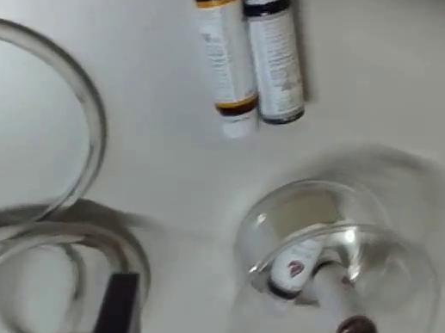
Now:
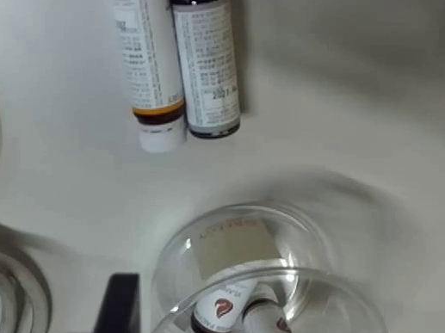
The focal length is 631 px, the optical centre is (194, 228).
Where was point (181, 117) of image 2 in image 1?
[255, 108]
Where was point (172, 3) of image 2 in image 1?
[246, 16]
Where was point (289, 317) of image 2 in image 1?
[353, 276]
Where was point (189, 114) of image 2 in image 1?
[262, 104]
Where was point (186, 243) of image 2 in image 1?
[261, 214]
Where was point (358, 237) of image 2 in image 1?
[411, 202]
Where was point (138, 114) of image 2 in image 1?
[220, 107]
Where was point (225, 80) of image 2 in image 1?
[291, 74]
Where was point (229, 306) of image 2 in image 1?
[300, 267]
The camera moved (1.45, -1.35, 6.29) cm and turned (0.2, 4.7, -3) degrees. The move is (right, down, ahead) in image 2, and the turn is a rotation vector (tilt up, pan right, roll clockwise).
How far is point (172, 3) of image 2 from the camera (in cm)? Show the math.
Same point in image 1: (246, 16)
Lens distortion: small
Without the rotation = (246, 16) rotated by (-0.2, -4.7, 3) degrees = (205, 21)
Parallax in x = 205 - 172 = 33 px
Pixels from centre = 205 - 194 = 11 px
Depth = (focal length × move right - pixels from centre × move ahead) / parallax = (631 × 1.45 - 11 × 6.29) / 33 = (914.95 - 69.19) / 33 = 845.76 / 33 = 25.6 cm
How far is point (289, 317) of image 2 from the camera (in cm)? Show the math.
Same point in image 1: (353, 276)
Lens distortion: small
Without the rotation = (353, 276) rotated by (-0.2, -4.7, 3) degrees = (296, 284)
Parallax in y = 284 - 317 = -33 px
Pixels from centre = 284 - 228 = 56 px
Depth = (focal length × move down - pixels from centre × move ahead) / parallax = (631 × (-1.35) - 56 × 6.29) / (-33) = (-851.85 - 352.24) / (-33) = -1204.09 / (-33) = 36.5 cm
